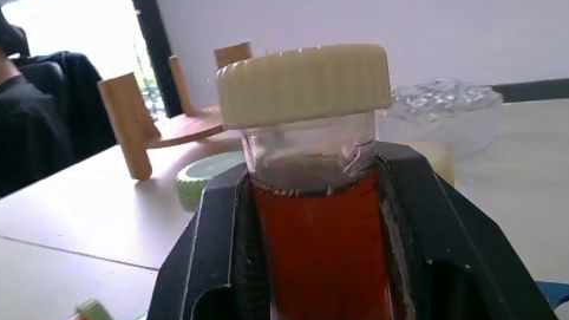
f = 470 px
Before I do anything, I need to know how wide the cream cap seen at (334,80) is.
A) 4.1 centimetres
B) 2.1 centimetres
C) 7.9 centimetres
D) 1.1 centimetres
D)
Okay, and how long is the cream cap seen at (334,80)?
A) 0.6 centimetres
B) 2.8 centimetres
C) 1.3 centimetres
B)
